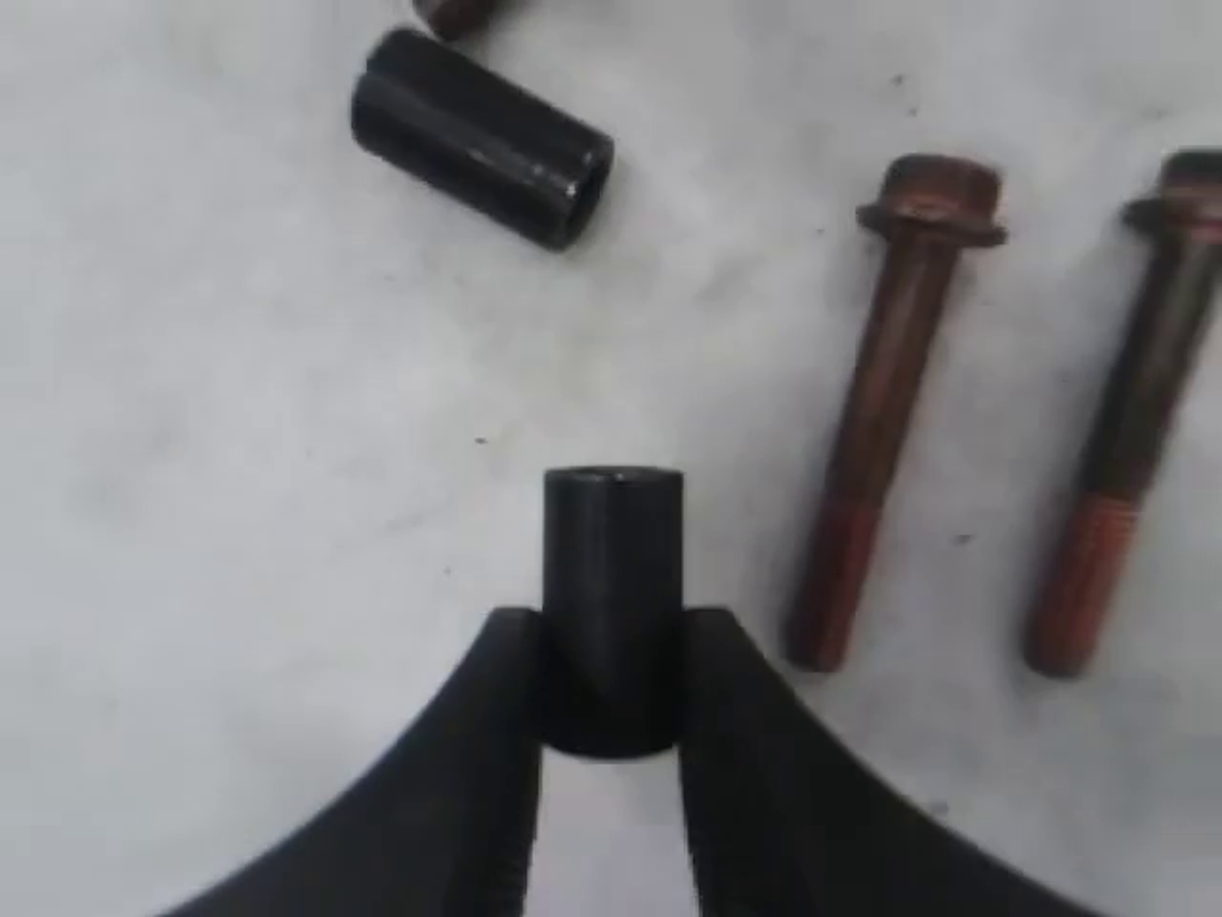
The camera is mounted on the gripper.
Q: From the camera, how far is the upright black sleeve at (611, 574)? (in centimeters) A rough figure will do.
A: It's 11 centimetres away.
Q: Determine the length of the upright black sleeve at (611, 574). (in centimeters) A rough figure will do.
A: Looks like 3 centimetres.
Q: The upright black sleeve at (611, 574) less wide than 3 centimetres? Reply YES or NO.
A: YES
